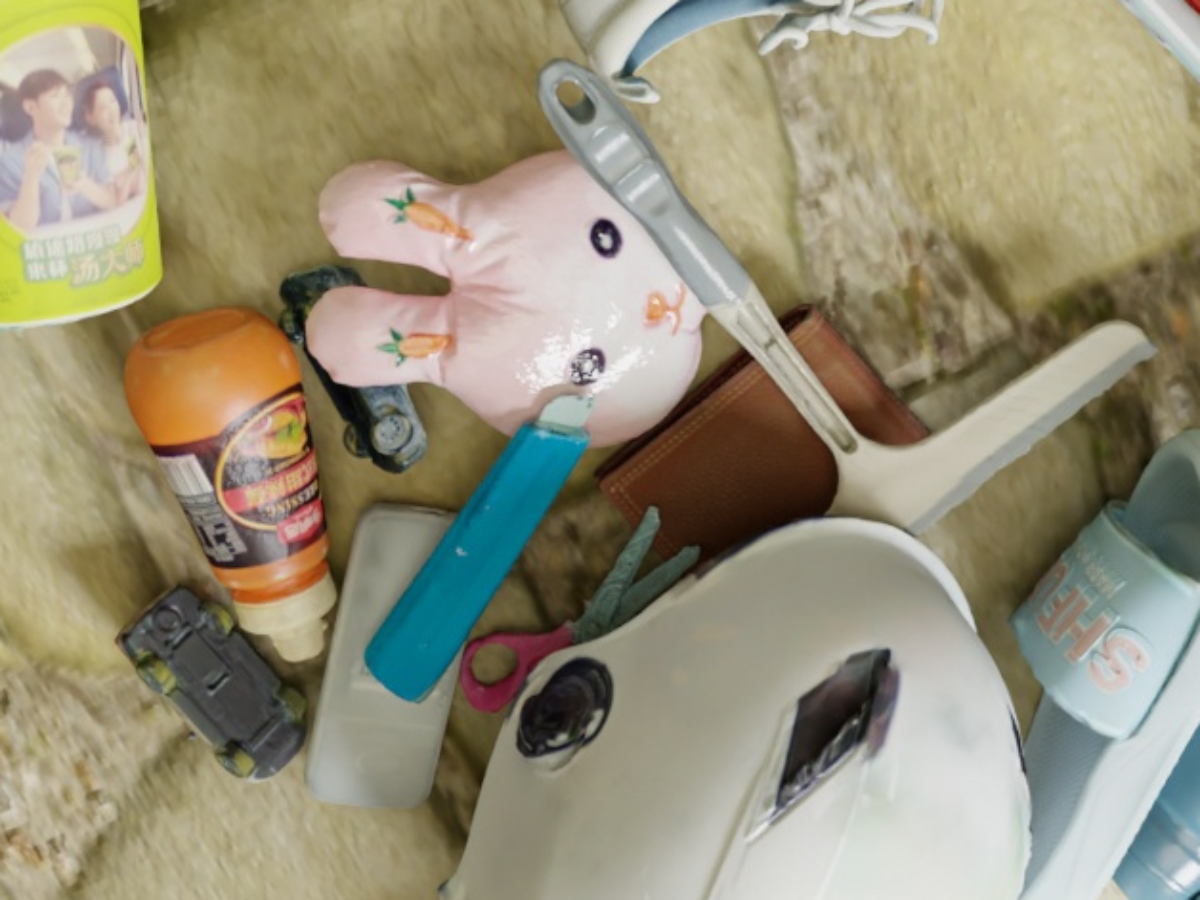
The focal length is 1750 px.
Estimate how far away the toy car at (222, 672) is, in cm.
73.6
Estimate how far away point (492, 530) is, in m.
0.694
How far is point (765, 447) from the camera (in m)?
0.728
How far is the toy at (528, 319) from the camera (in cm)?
68.7
